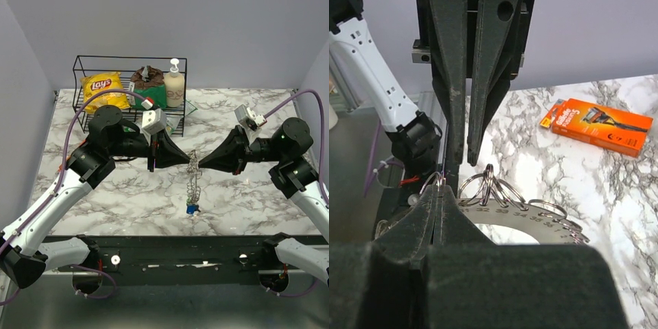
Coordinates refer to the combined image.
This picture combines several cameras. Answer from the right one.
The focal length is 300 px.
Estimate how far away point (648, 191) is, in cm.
52.6
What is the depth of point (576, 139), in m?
0.639
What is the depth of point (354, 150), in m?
0.761
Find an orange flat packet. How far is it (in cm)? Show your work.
Pixel: (598, 126)
Endpoints: (547, 113), (645, 138)
Size in pixels = sqrt((645 - 547)^2 + (138 - 113)^2) = 101 px
Physical size: about 20.4 cm
Distance from the camera = focal length * physical size / size in pixels = 300 * 20.4 / 101 = 60.6 cm
